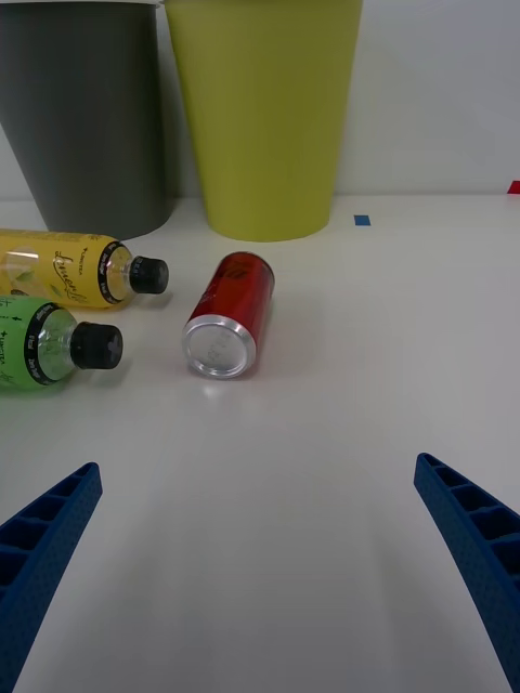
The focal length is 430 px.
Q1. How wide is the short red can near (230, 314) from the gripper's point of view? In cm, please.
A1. 5.0 centimetres

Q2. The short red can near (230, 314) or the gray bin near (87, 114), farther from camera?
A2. the gray bin

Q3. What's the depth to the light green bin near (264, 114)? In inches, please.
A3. 16.1 inches

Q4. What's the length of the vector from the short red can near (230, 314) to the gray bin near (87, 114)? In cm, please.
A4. 30.3 centimetres

